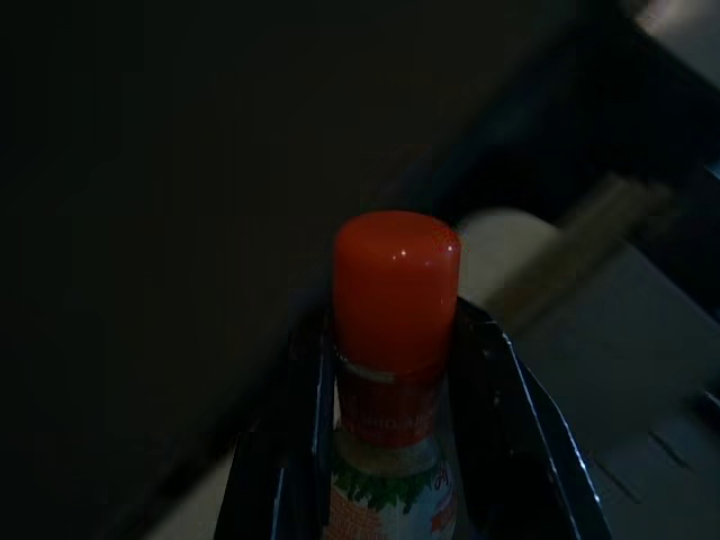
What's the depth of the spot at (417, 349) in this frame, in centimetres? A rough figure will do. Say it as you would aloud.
Nine centimetres.
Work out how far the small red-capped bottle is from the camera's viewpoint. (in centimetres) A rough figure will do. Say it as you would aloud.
Nine centimetres.
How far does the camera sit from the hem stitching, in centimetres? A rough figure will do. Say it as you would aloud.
No hem stitching in view.
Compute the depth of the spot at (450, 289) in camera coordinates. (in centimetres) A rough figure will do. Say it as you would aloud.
Eight centimetres.
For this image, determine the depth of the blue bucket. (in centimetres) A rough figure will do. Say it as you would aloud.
Not in the image.
